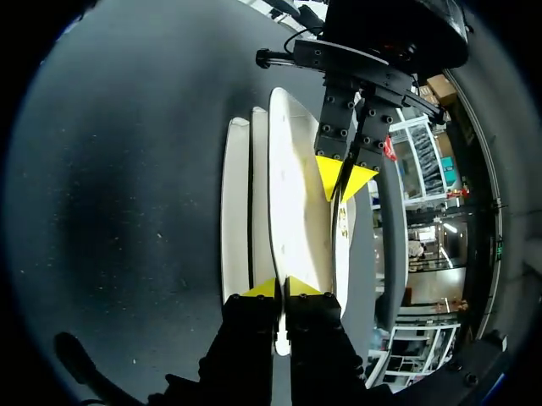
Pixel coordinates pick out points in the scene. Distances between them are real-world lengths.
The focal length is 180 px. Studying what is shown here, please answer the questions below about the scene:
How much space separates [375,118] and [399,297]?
1.307 metres

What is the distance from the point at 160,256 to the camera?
0.314 ft

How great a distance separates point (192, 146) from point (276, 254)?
0.339 feet

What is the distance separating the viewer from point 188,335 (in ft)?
0.310

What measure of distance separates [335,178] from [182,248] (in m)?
0.124

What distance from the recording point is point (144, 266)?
86 mm

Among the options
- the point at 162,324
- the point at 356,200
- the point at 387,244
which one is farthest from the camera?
the point at 387,244

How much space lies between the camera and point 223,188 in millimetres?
139

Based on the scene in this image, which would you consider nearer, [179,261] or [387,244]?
[179,261]

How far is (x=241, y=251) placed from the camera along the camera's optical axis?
13.7 cm

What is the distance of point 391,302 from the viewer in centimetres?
79.8

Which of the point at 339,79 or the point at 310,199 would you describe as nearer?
the point at 339,79

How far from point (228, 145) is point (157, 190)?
74mm

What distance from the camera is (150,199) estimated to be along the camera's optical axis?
96mm

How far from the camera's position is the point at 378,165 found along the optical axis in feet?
0.396

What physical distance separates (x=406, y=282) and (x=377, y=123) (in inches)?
69.40

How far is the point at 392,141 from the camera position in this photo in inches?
101.99

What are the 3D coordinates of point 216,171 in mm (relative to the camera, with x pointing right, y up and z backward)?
(-53, 31, -137)

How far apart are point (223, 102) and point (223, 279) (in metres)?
0.162

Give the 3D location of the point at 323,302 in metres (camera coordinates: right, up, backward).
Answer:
(0.021, -0.045, -0.077)

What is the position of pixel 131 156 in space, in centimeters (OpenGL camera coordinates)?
(-10.1, 3.6, -8.6)

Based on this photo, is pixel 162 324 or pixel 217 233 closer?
pixel 162 324

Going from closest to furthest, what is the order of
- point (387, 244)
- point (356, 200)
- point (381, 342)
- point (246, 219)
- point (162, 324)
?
point (162, 324) → point (246, 219) → point (356, 200) → point (387, 244) → point (381, 342)
